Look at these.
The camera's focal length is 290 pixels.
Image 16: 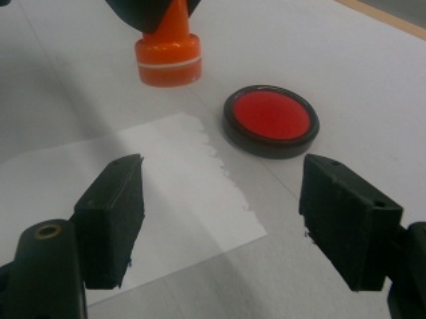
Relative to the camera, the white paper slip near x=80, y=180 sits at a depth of 169 mm.
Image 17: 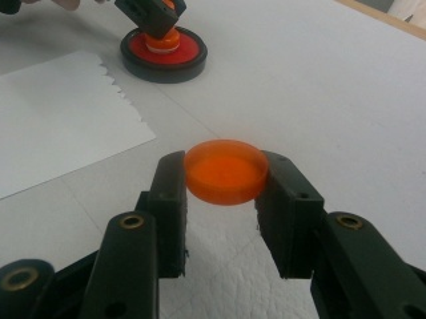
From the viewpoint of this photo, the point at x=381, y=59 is 289 mm away.
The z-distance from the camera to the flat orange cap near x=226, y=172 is 82 mm.
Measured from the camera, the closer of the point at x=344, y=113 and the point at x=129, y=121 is the point at x=129, y=121.
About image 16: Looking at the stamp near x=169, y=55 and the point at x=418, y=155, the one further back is the point at x=418, y=155.
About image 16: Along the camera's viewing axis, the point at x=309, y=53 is 304 mm out.
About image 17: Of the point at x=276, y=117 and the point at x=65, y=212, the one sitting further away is the point at x=276, y=117.
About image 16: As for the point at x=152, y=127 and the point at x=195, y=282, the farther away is the point at x=152, y=127.
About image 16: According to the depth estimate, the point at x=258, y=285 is 140 mm from the camera.
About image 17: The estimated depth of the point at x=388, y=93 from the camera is 252 mm.
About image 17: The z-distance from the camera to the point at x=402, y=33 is 334 mm.
